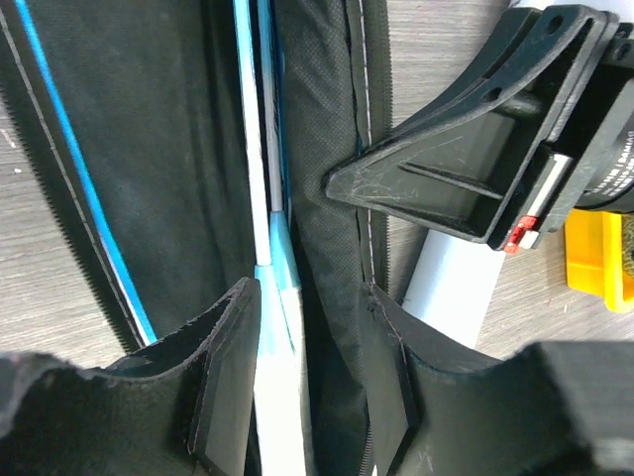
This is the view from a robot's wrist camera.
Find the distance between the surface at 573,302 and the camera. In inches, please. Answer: That's 18.6 inches.
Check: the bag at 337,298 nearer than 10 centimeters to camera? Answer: No
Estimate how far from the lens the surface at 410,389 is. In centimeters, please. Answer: Roughly 6.7 centimeters.
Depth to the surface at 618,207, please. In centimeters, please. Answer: The depth is 20.0 centimeters.
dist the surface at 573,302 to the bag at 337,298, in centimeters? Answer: approx 41.3 centimeters
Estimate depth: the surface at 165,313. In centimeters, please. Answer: Roughly 25.5 centimeters from the viewpoint.
